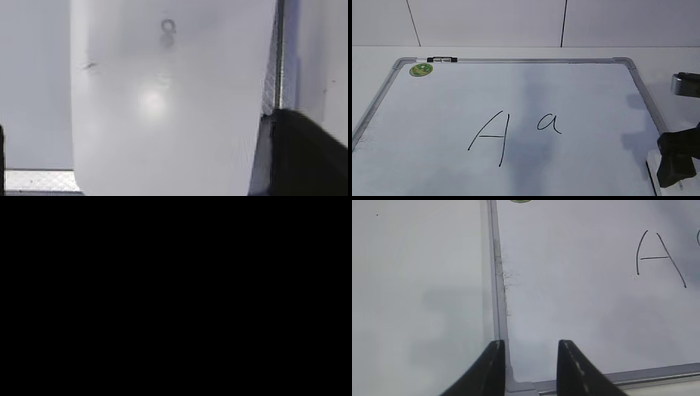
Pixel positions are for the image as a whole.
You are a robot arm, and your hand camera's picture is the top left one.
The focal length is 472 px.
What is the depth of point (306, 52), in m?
0.184
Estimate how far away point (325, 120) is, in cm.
19.3
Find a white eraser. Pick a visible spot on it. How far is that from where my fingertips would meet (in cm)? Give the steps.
Where the fingertips would meet: at (134, 141), depth ≈ 12.1 cm
White eraser: at (175, 11), depth ≈ 13.9 cm
Ahead = object depth − fingertip depth = 13.9 − 12.1 = 1.8 cm
Right of the fingertips ≈ 1.2 cm
Down from the fingertips ≈ -3.4 cm
Distance = √(ahead² + right² + down²) = √(1.8² + 1.2² + (-3.4)²) = 4.0 cm
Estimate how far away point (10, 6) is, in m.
0.185
